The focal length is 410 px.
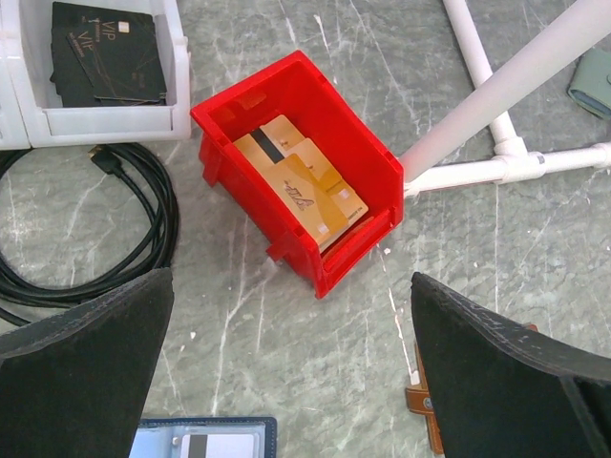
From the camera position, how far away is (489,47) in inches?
22.55

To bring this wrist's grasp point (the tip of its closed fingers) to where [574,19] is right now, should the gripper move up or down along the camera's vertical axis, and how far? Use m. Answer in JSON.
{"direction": "up", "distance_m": 0.133}

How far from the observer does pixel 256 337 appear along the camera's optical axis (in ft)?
1.17

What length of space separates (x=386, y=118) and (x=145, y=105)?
25.8cm

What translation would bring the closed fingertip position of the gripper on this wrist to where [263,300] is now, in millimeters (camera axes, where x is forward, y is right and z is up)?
(218, -32, -45)

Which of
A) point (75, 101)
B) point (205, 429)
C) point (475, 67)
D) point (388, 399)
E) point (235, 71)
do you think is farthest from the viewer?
point (475, 67)

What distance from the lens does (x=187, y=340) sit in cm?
33.7

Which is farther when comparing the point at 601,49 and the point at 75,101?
the point at 601,49

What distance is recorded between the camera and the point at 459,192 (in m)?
0.48

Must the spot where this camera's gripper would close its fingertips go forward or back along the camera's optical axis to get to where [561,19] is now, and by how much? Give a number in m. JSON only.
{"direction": "forward", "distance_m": 0.080}

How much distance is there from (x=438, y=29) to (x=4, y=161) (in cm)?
51.9

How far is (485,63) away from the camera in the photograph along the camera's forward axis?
518 millimetres

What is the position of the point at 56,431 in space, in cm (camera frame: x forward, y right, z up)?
(8.1, -5.0, -4.1)

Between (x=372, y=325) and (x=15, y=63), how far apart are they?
35.3 centimetres

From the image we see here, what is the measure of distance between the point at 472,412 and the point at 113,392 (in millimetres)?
88

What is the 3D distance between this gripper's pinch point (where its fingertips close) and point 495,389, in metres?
0.08

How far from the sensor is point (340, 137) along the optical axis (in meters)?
0.38

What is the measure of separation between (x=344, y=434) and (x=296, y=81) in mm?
316

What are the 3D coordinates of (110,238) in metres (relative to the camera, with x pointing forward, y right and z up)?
(0.340, -0.161, -0.008)

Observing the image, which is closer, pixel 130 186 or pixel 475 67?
pixel 130 186

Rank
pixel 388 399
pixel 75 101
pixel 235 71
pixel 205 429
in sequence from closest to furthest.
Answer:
pixel 205 429 → pixel 75 101 → pixel 388 399 → pixel 235 71

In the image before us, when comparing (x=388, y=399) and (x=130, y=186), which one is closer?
(x=130, y=186)

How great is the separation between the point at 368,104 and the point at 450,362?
404 millimetres

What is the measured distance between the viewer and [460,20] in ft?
1.75

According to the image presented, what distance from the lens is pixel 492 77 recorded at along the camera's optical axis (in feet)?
0.91

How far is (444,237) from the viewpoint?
45.2 centimetres

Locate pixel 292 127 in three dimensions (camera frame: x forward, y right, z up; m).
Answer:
(0.412, -0.013, 0.101)
